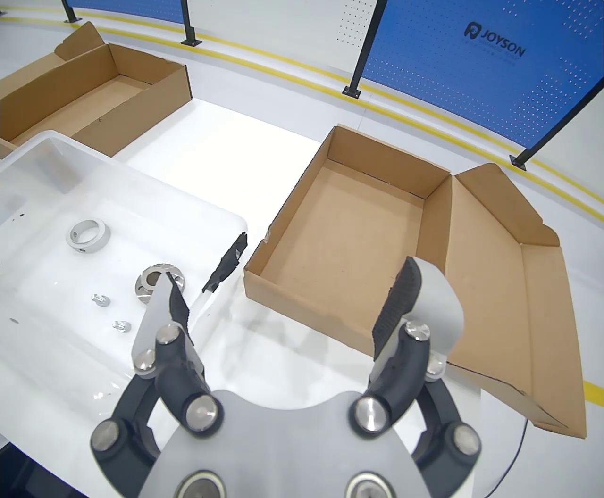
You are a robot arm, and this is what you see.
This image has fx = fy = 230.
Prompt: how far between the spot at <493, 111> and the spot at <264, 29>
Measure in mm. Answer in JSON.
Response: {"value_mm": 1725}

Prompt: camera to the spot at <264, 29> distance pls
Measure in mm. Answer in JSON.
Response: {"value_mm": 1506}

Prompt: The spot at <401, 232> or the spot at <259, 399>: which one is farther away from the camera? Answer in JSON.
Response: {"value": "spot at <401, 232>"}

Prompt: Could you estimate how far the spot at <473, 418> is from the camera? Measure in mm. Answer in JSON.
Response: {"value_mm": 261}

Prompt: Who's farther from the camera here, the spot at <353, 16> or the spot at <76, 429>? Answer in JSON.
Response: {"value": "spot at <353, 16>"}

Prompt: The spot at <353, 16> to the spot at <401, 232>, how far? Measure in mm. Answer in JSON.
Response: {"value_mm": 1729}

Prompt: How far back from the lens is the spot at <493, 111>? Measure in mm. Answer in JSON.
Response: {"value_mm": 1461}

